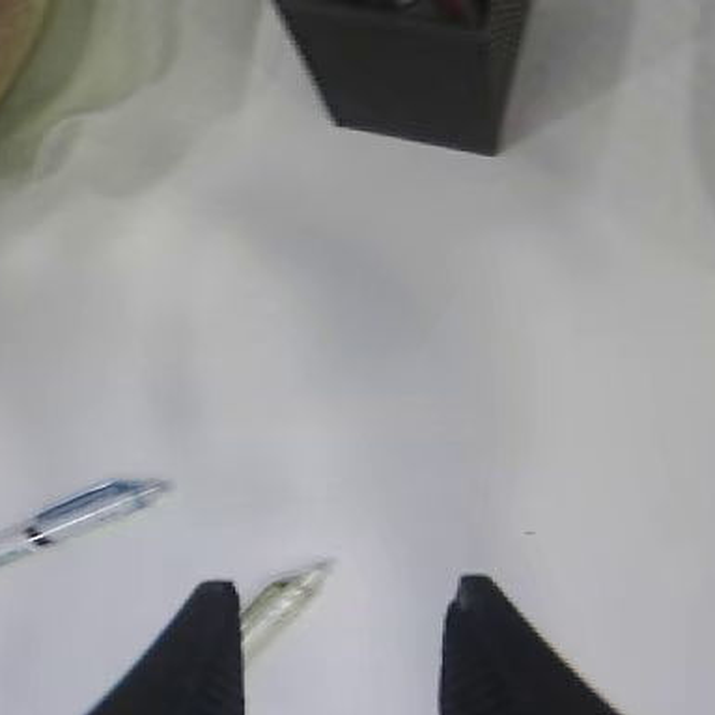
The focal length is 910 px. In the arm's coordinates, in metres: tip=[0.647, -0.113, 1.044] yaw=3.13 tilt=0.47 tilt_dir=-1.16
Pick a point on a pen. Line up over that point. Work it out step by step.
Pen: at (114, 499)
Spot straight below the gripper: (457, 474)
Gap right in the image ≈ -0.146 m
Gap up in the image ≈ -0.011 m
Image right, in the arm's axes = (cos(yaw), sin(yaw)) = (cos(3.13), sin(3.13)) = (-1.000, 0.012)
Image up, in the arm's axes = (-sin(yaw), cos(yaw)) = (-0.012, -1.000)
Move = gap right * image right + gap up * image up = -0.146 * (-1.000, 0.012) + (-0.011) * (-0.012, -1.000) = (0.146, 0.009) m
New position = tip + move = (0.647, -0.113) + (0.146, 0.009) = (0.793, -0.104) m
Length of the move = sqrt(0.146^2 + 0.009^2) = 0.146 m
Lined up already (within 0.02 m)? 0.146 >= 0.02, so no
